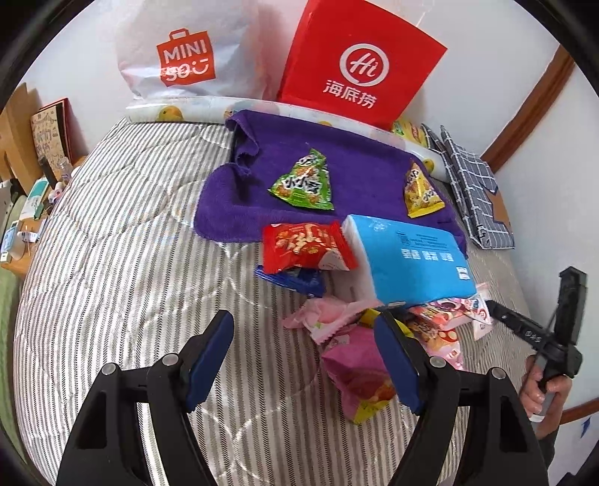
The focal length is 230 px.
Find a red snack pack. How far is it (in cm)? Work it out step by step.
Position in the image: (307, 246)
Opposite edges: (261, 249), (349, 245)
Size in the image = sqrt((349 - 261)**2 + (249 - 245)**2) = 88 px
True size ~ 7.0 cm
Depth = focal length * true size / size in the image = 230 * 7.0 / 88 = 18.3 cm
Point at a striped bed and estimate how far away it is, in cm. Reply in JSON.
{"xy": [112, 261], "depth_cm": 15.7}
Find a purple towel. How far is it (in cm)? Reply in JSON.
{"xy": [359, 164], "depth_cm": 34.9}
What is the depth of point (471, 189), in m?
0.366
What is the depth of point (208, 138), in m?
0.284
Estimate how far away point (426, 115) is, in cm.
46.0
